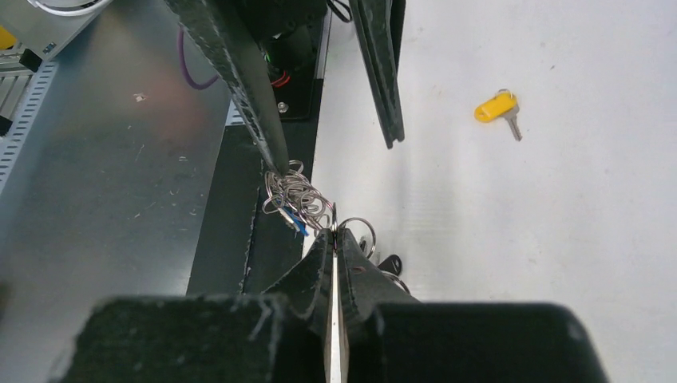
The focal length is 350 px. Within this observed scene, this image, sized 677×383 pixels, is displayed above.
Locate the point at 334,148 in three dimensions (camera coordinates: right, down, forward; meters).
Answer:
(-0.006, -0.054, 0.410)

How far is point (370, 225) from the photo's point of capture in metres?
0.368

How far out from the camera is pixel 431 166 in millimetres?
379

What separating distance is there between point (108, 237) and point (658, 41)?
27.00 inches

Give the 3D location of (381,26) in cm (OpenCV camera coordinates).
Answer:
(1.4, -5.8, 11.8)

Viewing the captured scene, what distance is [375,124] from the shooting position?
41.1 cm

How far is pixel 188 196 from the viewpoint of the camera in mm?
427

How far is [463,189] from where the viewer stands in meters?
0.363

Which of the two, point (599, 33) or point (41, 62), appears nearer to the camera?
point (599, 33)

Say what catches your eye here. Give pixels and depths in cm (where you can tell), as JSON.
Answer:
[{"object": "keyring", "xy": [298, 195]}, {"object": "yellow-headed key", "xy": [496, 106], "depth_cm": 37.9}]

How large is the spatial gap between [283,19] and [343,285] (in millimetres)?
135

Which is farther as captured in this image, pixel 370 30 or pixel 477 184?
pixel 477 184

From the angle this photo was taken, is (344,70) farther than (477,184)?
Yes

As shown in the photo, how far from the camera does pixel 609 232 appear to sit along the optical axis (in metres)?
0.321

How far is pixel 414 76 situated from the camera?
1.394 feet

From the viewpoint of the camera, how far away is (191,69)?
0.505m

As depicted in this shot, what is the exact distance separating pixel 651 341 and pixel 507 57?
0.320 m

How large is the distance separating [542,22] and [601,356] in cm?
37.4
